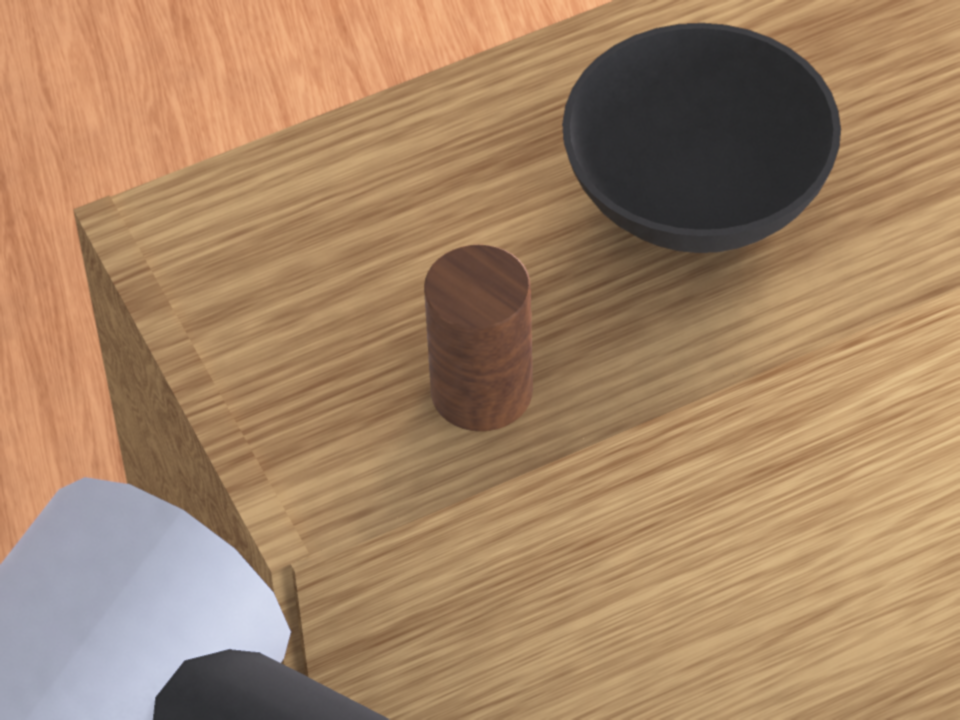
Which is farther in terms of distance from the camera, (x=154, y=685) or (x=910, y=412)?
(x=910, y=412)

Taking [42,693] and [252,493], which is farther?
[252,493]

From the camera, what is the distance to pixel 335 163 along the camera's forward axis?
4.379 feet

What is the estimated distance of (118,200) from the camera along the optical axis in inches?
52.22

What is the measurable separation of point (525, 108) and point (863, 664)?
1.037 feet

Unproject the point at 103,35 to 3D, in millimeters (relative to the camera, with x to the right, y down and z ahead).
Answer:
(-332, -286, 2967)

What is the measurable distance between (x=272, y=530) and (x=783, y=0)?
32.5 cm

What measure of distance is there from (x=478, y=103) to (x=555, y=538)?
0.605ft

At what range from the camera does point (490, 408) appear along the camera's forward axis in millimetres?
1244

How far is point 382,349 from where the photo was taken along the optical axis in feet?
4.199

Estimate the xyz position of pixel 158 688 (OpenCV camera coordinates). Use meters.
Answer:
(-0.102, 0.104, 1.064)

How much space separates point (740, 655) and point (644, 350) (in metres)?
0.209

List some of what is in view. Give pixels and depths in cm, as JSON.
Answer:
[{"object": "bowl", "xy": [701, 135], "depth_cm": 133.3}]

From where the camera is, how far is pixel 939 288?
129.0 centimetres

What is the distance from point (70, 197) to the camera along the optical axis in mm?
2859

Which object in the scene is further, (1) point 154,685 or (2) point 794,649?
(2) point 794,649

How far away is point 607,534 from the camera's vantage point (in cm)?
130.5

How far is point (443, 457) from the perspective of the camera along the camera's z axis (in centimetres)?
125.0
